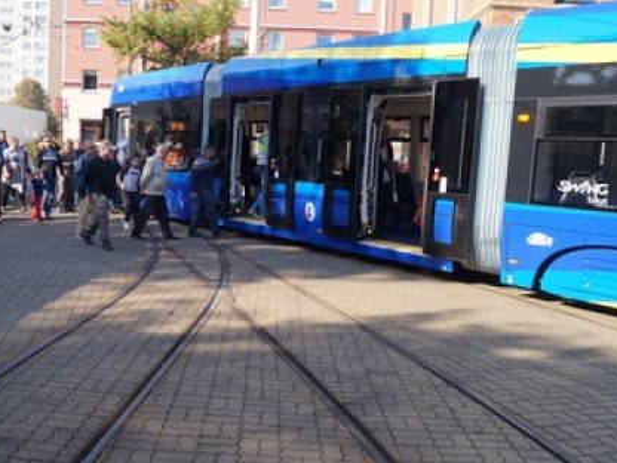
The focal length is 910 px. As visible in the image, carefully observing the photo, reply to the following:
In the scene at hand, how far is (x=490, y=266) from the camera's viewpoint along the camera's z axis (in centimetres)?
1170

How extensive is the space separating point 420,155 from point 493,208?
15.0 ft

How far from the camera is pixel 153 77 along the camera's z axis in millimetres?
20873

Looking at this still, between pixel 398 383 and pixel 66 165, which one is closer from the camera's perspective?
pixel 398 383

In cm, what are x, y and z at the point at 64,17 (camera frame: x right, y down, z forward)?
(-1757, -1545, 6518)

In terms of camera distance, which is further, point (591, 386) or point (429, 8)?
point (429, 8)

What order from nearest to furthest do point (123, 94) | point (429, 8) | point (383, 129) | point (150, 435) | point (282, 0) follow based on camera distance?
point (150, 435), point (383, 129), point (123, 94), point (429, 8), point (282, 0)

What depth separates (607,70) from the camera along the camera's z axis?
34.0 ft

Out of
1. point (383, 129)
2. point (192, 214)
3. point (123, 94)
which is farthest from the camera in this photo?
point (123, 94)

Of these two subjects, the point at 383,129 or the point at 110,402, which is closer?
the point at 110,402

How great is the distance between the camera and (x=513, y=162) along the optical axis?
11.3m

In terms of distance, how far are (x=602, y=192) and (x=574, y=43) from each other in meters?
1.75

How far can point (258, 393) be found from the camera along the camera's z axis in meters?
6.49

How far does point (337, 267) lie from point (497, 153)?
3.42 meters

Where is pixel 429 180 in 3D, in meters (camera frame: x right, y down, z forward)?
(1.62, -0.69, 12.45)

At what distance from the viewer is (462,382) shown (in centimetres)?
719

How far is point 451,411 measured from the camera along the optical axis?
6.33 m

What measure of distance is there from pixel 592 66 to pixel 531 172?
4.55ft

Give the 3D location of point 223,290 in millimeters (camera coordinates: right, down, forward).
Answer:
(-1045, 718, 11134)

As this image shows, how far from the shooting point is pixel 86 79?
215 feet

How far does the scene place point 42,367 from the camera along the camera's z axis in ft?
22.6

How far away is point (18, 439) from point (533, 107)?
25.7 ft

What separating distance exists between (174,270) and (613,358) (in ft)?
20.7
